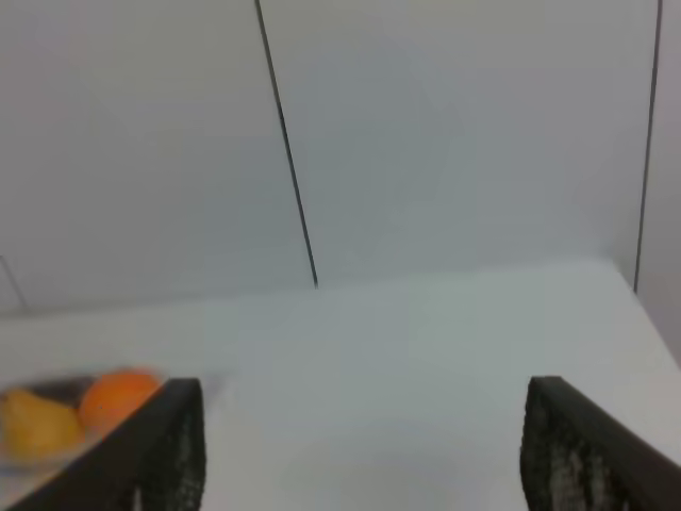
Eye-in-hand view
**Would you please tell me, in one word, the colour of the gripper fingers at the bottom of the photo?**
Black

**How far off is the spot at x=17, y=185 from the fruit located at x=112, y=399, in inches? Round it. Number only.**
12

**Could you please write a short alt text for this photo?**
A gripper's view of a mostly bare white surface, with blurry rounded objects that look like fruit at the lower left and pale panels behind.

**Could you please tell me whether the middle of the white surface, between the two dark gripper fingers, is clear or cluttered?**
The middle of the white surface is clear.

**What is the distance between the camera and the spot at x=407, y=302, in inches? Round it. Number only.**
28

